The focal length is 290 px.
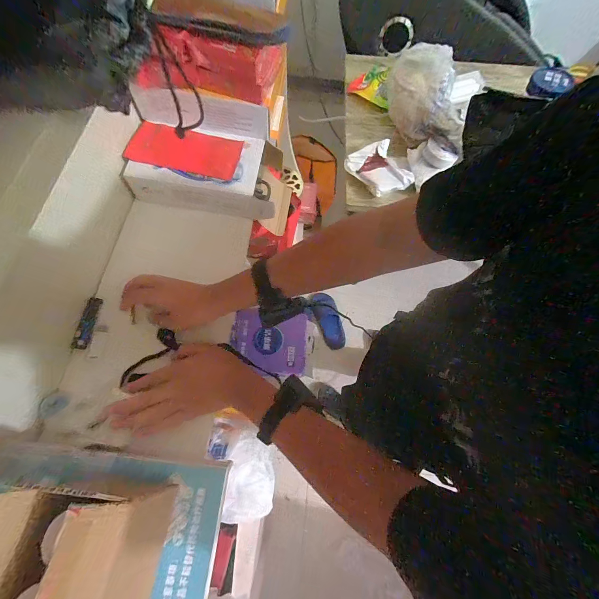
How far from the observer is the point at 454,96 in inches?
36.01

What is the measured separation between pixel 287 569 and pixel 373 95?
6.153 feet

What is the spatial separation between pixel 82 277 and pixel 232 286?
255 mm

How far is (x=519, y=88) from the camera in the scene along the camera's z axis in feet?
3.252

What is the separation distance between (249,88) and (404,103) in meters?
0.486

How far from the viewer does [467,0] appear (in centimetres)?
96.5

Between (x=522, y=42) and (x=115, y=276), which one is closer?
(x=115, y=276)

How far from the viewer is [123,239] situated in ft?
1.624

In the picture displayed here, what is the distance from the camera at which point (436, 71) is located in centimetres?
71.9

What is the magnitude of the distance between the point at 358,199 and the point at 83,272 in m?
0.658

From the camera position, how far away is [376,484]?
1.089ft

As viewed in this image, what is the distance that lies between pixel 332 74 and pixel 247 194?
5.909ft

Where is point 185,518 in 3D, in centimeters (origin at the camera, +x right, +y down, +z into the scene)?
(-13.3, 25.7, 33.6)

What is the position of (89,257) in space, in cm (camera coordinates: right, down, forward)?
(-34.1, -6.9, 46.7)

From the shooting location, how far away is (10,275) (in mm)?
400

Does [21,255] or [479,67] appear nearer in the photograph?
[21,255]

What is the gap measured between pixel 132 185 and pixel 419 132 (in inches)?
29.31

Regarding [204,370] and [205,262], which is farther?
[205,262]

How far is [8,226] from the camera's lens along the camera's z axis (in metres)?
0.394

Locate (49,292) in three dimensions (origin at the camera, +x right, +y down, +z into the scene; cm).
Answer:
(-37.5, -1.0, 43.2)

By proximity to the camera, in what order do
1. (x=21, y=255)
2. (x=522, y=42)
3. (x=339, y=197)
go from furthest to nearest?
(x=522, y=42) > (x=339, y=197) > (x=21, y=255)

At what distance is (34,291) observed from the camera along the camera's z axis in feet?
1.374

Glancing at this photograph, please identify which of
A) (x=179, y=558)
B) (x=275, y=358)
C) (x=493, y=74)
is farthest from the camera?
(x=493, y=74)
